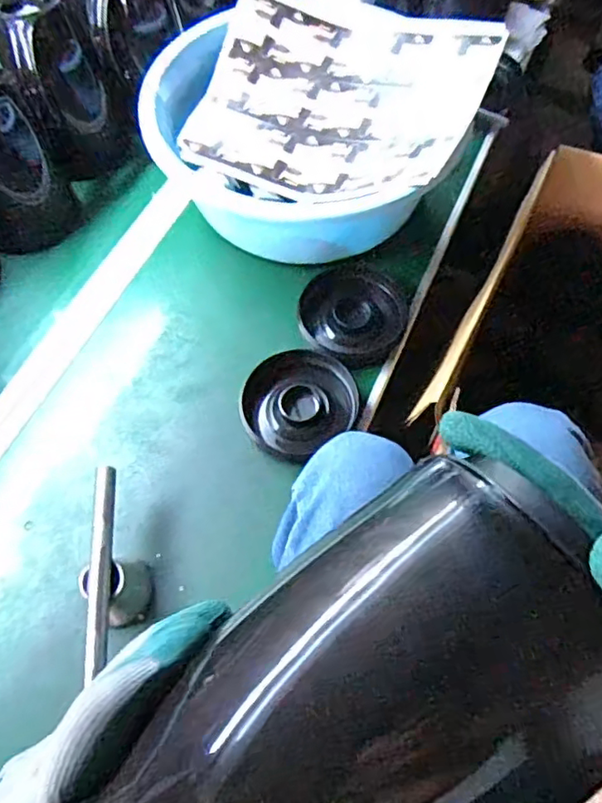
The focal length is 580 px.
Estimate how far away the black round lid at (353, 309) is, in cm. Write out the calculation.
Opposite edges: (307, 284), (398, 341)
Real size ~ 12.4 cm
Size in the image = sqrt((398 - 307)**2 + (341 - 284)**2) = 107 px
Depth = focal length * real size / size in the image = 580 * 12.4 / 107 = 67.2 cm
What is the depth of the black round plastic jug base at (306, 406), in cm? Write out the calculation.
Opposite edges: (239, 406), (360, 406)
Real size ~ 12.8 cm
Size in the image = 360 - 239 = 121 px
Depth = focal length * real size / size in the image = 580 * 12.8 / 121 = 61.4 cm
